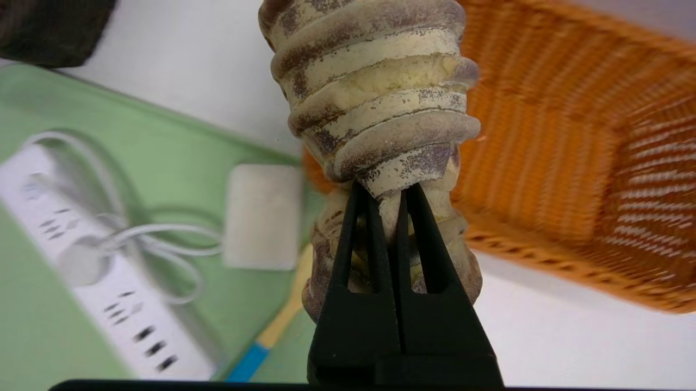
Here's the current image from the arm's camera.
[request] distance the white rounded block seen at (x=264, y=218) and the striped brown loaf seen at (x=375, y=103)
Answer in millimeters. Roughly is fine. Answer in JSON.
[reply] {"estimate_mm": 209}
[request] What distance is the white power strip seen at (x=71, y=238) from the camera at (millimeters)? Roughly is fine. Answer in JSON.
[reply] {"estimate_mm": 271}
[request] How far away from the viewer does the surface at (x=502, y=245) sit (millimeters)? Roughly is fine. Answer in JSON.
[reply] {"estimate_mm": 230}
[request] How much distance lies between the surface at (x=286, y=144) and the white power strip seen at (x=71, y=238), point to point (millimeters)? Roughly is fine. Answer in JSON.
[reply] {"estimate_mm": 185}
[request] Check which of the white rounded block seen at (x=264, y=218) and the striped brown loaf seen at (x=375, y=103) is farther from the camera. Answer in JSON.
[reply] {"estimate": "white rounded block"}
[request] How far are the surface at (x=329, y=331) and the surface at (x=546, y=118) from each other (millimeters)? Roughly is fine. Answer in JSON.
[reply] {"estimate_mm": 343}
